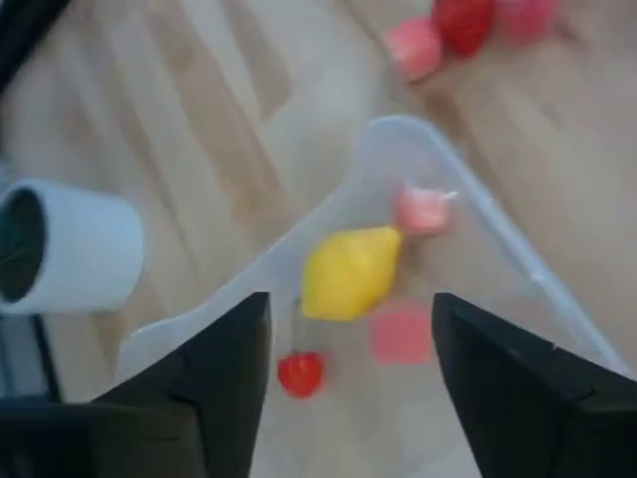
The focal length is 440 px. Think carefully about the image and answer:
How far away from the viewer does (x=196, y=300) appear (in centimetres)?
30.9

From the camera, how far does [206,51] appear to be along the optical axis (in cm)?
33.2

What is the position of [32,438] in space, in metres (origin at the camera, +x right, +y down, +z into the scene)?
(-0.022, 0.015, 0.034)

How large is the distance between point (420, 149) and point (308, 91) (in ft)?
0.288

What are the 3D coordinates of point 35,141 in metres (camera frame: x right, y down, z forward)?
(-0.290, -0.100, 0.444)

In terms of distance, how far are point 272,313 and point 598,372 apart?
0.221 meters

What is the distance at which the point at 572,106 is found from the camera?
204mm

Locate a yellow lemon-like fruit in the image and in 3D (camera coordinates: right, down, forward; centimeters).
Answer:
(351, 271), at (1.6, 1.5, 21.0)

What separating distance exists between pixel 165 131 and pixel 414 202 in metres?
0.225

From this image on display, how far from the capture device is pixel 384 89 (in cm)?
25.4

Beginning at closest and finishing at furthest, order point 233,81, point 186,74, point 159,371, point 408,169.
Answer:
point 159,371 < point 408,169 < point 233,81 < point 186,74

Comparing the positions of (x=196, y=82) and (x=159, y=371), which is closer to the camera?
(x=159, y=371)

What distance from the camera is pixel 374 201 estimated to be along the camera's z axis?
249 millimetres

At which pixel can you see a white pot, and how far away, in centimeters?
(63, 245), 28.6 centimeters

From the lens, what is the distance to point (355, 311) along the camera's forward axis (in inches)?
8.38

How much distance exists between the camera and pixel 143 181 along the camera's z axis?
35.1 cm

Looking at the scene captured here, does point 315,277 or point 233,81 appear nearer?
point 315,277

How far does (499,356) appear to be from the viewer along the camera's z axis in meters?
0.078

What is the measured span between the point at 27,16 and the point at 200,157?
0.301 metres
